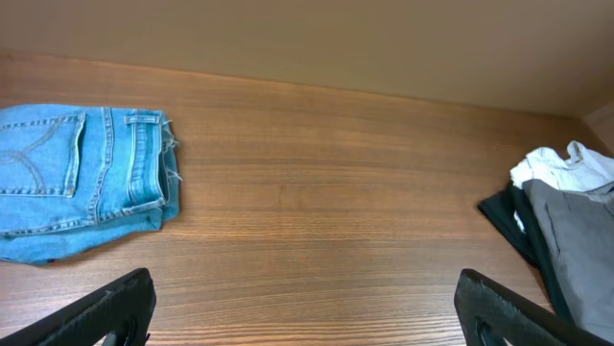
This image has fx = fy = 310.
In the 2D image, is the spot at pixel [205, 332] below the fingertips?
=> Yes.
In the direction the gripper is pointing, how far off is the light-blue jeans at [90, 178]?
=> About 11.8 in along the axis.
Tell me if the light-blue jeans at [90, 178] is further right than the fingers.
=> No.
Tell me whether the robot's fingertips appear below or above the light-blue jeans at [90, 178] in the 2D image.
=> In the 2D image, the robot's fingertips are below the light-blue jeans at [90, 178].
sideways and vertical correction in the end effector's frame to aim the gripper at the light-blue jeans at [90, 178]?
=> You'd move 11.5 in left and 4.6 in down.
